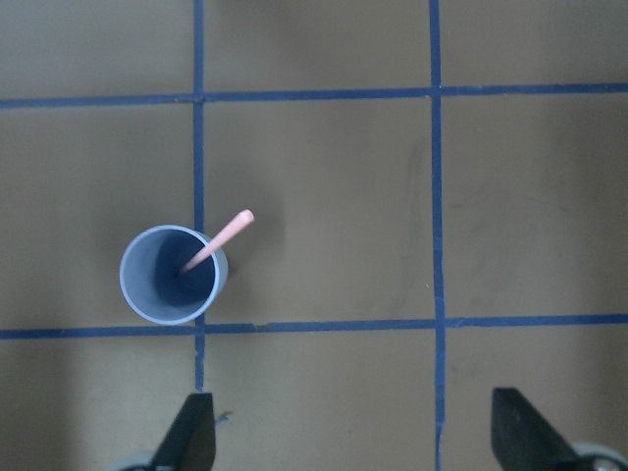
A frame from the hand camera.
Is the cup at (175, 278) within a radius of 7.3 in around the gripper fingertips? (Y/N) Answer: N
